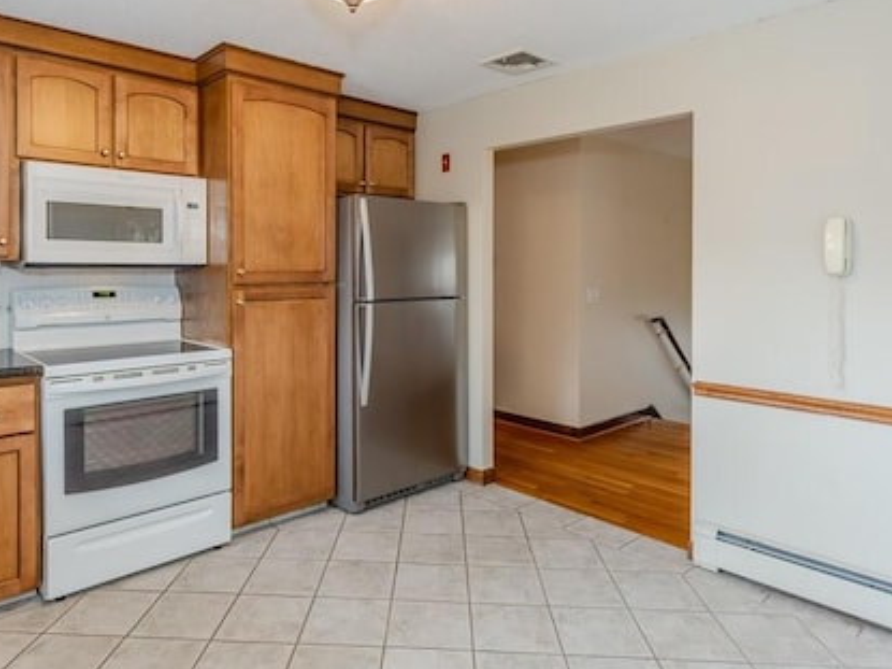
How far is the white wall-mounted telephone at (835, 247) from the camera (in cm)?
233.6
